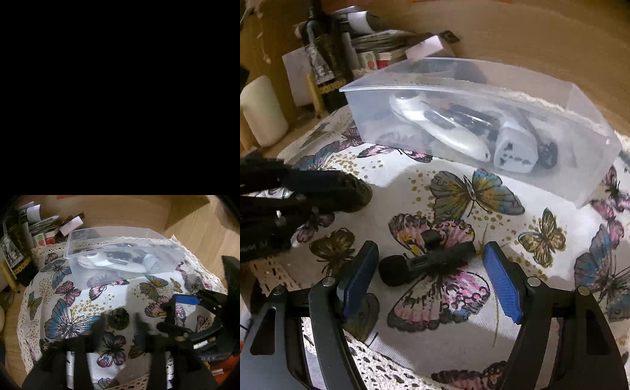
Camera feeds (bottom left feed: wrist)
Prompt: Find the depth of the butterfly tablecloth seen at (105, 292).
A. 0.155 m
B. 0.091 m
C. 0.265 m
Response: A.

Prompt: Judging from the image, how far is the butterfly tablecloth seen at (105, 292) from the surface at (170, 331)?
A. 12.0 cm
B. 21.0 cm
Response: A.

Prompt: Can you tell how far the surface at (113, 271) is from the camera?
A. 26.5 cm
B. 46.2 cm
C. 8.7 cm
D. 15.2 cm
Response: D.

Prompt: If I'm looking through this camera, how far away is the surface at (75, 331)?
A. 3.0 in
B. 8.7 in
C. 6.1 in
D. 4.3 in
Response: D.

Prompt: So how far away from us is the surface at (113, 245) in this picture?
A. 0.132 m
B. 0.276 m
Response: B.

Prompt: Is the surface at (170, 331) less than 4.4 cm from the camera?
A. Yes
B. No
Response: B.

